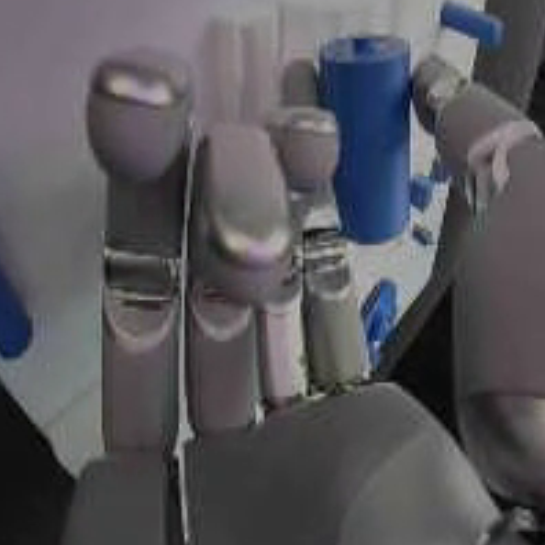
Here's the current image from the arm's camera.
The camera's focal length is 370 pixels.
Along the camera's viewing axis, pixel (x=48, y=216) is 11.4cm out.
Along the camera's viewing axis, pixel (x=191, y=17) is 11.3cm out.
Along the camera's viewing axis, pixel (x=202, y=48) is 12.1cm out.
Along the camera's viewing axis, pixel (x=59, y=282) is 12.7cm out.
